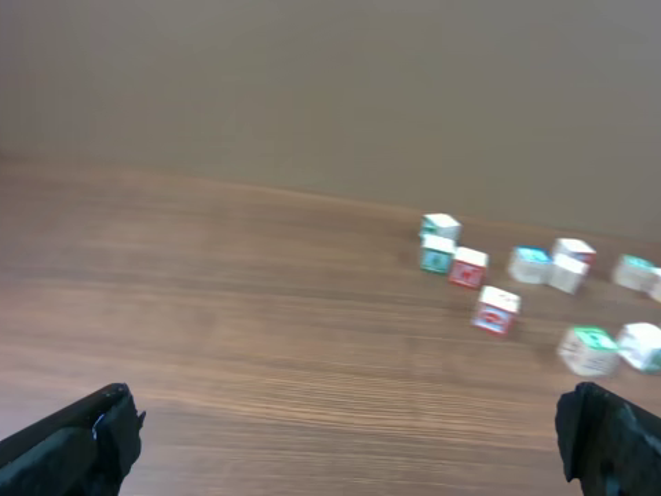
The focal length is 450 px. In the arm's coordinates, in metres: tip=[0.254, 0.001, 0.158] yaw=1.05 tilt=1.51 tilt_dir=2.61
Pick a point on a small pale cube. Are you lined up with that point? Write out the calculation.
Small pale cube: pixel (646, 343)
Where the gripper would land if it went straight down: below the picture
Gap right in the picture ≈ 0.284 m
Gap up in the picture ≈ 0.231 m
Picture right, in the arm's axes = (cos(yaw), sin(yaw)) = (cos(1.05), sin(1.05)) = (0.498, 0.867)
Picture up, in the arm's axes = (-sin(yaw), cos(yaw)) = (-0.867, 0.498)
Move = gap right × picture right + gap up × picture up = 0.284 × (0.498, 0.867) + 0.231 × (-0.867, 0.498) = (-0.059, 0.361) m
Goal = tip + move = (0.254, 0.001) + (-0.059, 0.361) = (0.195, 0.362) m
Length of the move = √((-0.059)² + 0.361²) = 0.366 m
Lined up (within 0.02 m)? 0.366 ≥ 0.02, so no
